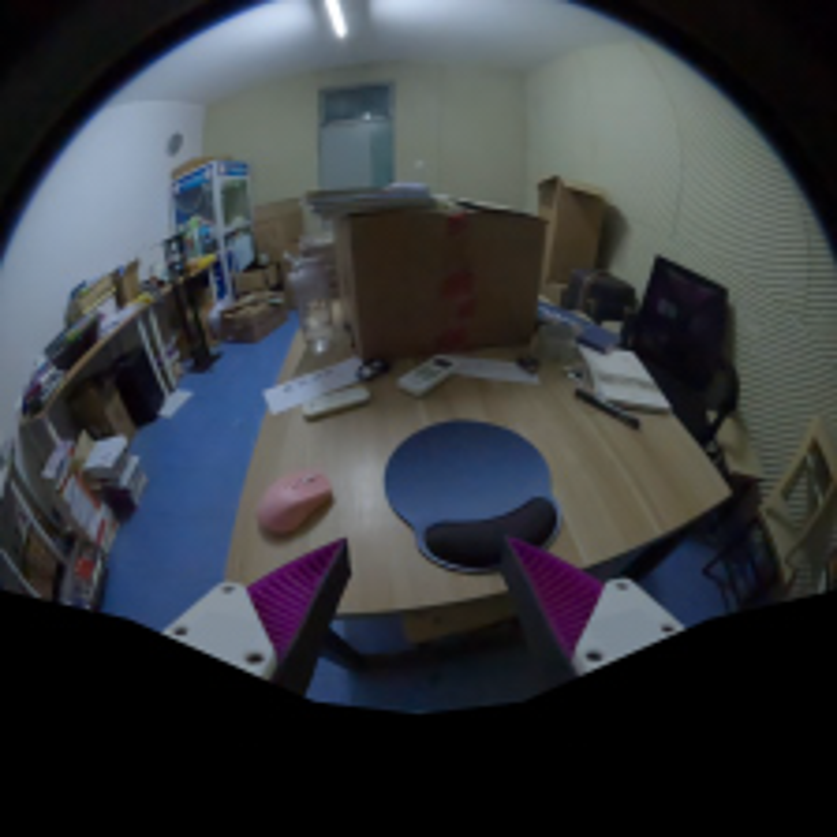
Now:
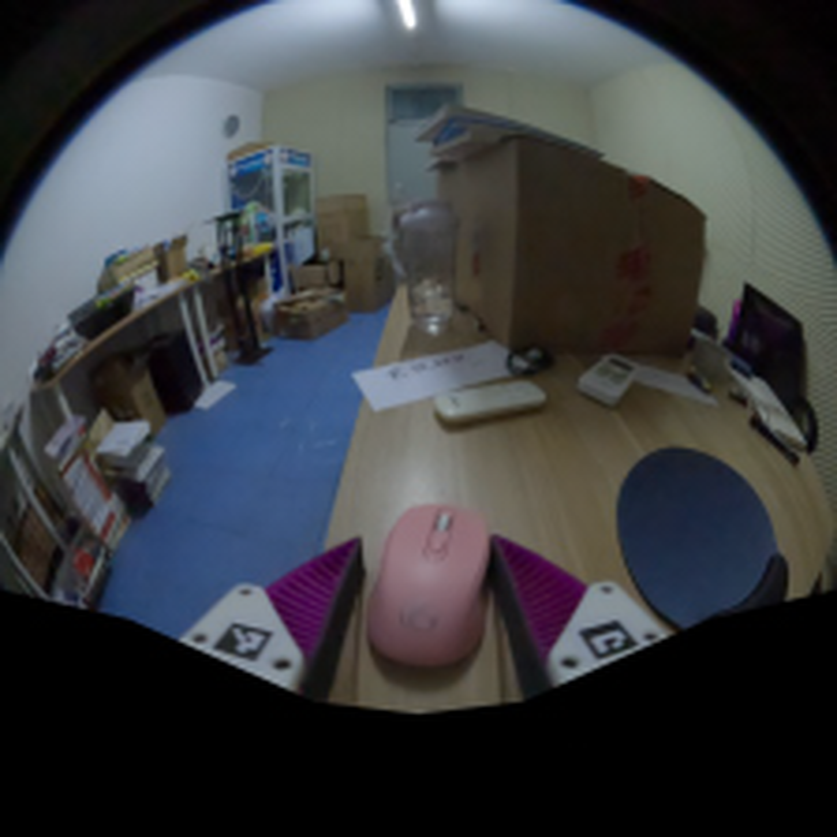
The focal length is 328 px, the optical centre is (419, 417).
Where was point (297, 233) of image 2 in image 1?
[237, 241]
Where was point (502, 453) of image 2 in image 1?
[333, 433]
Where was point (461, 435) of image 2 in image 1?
[315, 425]
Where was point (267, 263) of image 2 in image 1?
[211, 273]
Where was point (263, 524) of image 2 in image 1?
[227, 509]
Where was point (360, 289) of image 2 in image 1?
hidden
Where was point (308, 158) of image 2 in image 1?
[245, 168]
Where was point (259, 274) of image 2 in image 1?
[205, 284]
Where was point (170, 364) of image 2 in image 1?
[134, 381]
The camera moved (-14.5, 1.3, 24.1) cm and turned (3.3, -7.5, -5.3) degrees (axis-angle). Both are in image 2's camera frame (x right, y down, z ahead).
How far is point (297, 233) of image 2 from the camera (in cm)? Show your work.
In image 1: (237, 241)
Lens distortion: too large to triangulate
Depth ≈ 272.6 cm
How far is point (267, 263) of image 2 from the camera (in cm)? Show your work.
In image 1: (211, 273)
Lens distortion: too large to triangulate
Depth ≈ 259.4 cm
